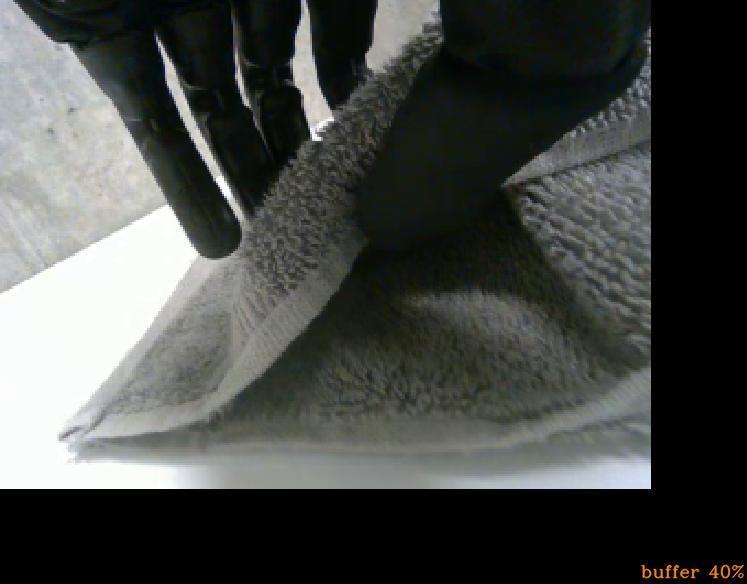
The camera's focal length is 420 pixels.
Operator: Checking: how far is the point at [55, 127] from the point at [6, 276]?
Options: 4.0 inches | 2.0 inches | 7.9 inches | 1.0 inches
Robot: 7.9 inches
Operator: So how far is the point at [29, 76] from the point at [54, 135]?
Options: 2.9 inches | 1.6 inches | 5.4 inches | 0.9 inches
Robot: 2.9 inches
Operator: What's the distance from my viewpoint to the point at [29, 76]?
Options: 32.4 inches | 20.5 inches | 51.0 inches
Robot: 20.5 inches
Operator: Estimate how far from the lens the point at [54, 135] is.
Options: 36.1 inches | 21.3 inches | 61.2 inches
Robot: 21.3 inches
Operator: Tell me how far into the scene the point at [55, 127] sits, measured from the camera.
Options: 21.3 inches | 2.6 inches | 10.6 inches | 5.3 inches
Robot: 21.3 inches
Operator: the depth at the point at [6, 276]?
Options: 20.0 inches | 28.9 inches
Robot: 20.0 inches
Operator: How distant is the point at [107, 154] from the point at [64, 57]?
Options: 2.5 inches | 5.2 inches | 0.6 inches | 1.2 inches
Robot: 5.2 inches
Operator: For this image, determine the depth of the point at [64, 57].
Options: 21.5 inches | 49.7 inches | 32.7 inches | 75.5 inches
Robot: 21.5 inches
